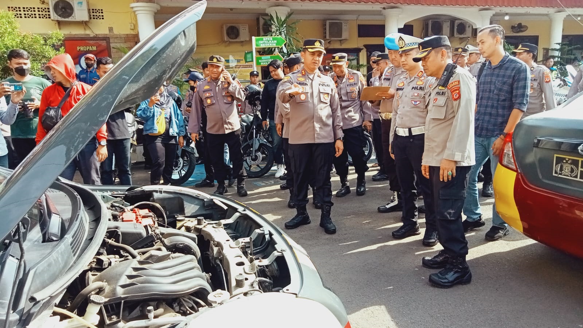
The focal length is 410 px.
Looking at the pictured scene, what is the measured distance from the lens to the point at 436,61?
122 inches

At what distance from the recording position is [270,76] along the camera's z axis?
1034 cm

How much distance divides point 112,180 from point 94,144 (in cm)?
96

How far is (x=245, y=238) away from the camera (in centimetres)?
223

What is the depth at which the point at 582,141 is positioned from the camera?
2.43m

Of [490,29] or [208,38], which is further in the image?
[208,38]

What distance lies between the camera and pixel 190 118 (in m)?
6.02

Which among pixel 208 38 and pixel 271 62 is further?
pixel 208 38

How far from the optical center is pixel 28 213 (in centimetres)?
165

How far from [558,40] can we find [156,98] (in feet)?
46.9

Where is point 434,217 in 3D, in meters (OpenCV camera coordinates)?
(1.32, 0.49, 3.81)

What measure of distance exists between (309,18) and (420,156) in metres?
10.4

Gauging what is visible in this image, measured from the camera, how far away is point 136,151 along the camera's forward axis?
7.80 metres

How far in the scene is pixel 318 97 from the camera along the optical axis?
4.34 metres

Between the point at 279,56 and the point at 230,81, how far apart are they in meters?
3.14

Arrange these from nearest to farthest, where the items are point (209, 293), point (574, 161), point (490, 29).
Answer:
point (209, 293) < point (574, 161) < point (490, 29)

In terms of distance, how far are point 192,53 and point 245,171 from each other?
192 inches

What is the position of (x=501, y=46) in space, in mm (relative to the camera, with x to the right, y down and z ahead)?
(2020, -1135, 3953)

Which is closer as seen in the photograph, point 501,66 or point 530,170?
point 530,170

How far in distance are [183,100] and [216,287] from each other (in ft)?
25.3

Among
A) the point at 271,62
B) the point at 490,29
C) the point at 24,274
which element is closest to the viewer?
the point at 24,274

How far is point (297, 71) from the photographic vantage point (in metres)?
4.43

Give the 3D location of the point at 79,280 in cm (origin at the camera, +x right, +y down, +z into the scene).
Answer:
(-89, 49, 172)
